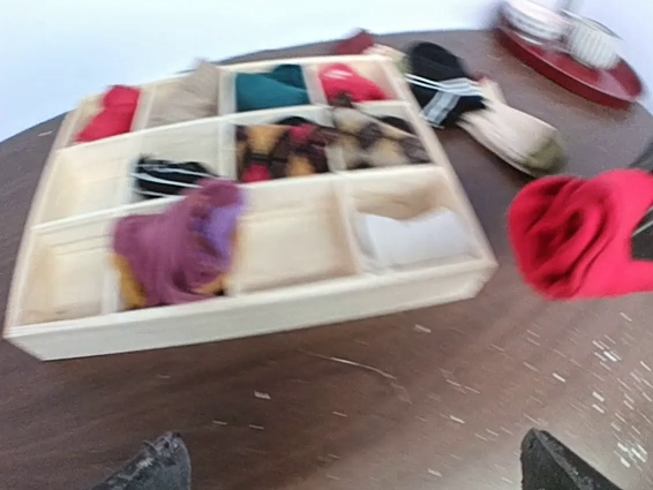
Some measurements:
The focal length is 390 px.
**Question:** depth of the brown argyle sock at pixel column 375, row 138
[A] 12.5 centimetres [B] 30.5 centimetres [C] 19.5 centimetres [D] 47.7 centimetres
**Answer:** [B]

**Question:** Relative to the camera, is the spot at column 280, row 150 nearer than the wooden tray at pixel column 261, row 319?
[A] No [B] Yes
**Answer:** [A]

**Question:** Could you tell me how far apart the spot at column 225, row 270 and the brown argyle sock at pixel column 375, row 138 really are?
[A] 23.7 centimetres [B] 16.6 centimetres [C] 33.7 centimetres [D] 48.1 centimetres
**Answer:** [B]

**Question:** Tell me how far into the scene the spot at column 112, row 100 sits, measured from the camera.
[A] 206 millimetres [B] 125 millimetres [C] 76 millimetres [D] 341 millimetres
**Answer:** [D]

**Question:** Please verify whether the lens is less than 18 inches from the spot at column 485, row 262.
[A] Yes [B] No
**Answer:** [A]

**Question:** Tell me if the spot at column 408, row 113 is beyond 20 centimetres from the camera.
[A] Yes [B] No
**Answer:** [A]

